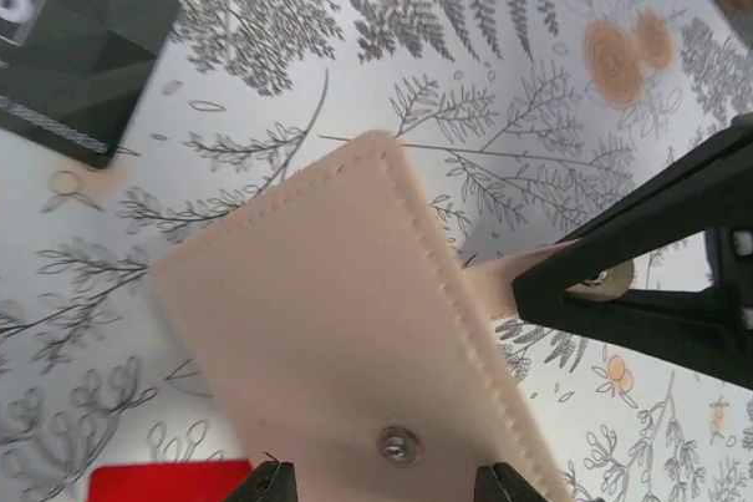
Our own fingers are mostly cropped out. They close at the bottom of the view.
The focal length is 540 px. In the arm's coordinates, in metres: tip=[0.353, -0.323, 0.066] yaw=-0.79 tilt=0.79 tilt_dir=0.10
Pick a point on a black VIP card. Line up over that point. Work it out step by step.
Black VIP card: at (40, 65)
Spot straight below the gripper: (354, 481)
Error right in the image ≈ -0.061 m
Error up in the image ≈ 0.094 m
Image right, in the arm's axes = (cos(yaw), sin(yaw)) = (cos(-0.79), sin(-0.79)) = (0.704, -0.710)
Image up, in the arm's axes = (-sin(yaw), cos(yaw)) = (0.710, 0.704)
Move = error right * image right + error up * image up = -0.061 * (0.704, -0.710) + 0.094 * (0.710, 0.704) = (0.024, 0.109) m
Goal = tip + move = (0.353, -0.323) + (0.024, 0.109) = (0.377, -0.214) m
Length of the move = sqrt(0.024^2 + 0.109^2) = 0.112 m
Lined up already (within 0.02 m)? 0.112 >= 0.02, so no
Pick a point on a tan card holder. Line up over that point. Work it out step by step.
Tan card holder: at (330, 310)
Spot straight below the gripper: (354, 481)
Error right in the image ≈ -0.009 m
Error up in the image ≈ 0.032 m
Image right, in the arm's axes = (cos(yaw), sin(yaw)) = (cos(-0.79), sin(-0.79)) = (0.704, -0.710)
Image up, in the arm's axes = (-sin(yaw), cos(yaw)) = (0.710, 0.704)
Move = error right * image right + error up * image up = -0.009 * (0.704, -0.710) + 0.032 * (0.710, 0.704) = (0.016, 0.029) m
Goal = tip + move = (0.353, -0.323) + (0.016, 0.029) = (0.369, -0.294) m
Length of the move = sqrt(0.016^2 + 0.029^2) = 0.033 m
Lined up already (within 0.02 m)? 0.033 >= 0.02, so no
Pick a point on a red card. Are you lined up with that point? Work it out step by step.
Red card: at (149, 501)
Spot straight below the gripper: (354, 481)
Error right in the image ≈ -0.031 m
Error up in the image ≈ -0.009 m
Image right, in the arm's axes = (cos(yaw), sin(yaw)) = (cos(-0.79), sin(-0.79)) = (0.704, -0.710)
Image up, in the arm's axes = (-sin(yaw), cos(yaw)) = (0.710, 0.704)
Move = error right * image right + error up * image up = -0.031 * (0.704, -0.710) + (-0.009) * (0.710, 0.704) = (-0.028, 0.016) m
Goal = tip + move = (0.353, -0.323) + (-0.028, 0.016) = (0.325, -0.307) m
Length of the move = sqrt((-0.028)^2 + 0.016^2) = 0.032 m
Lined up (within 0.02 m)? 0.032 >= 0.02, so no
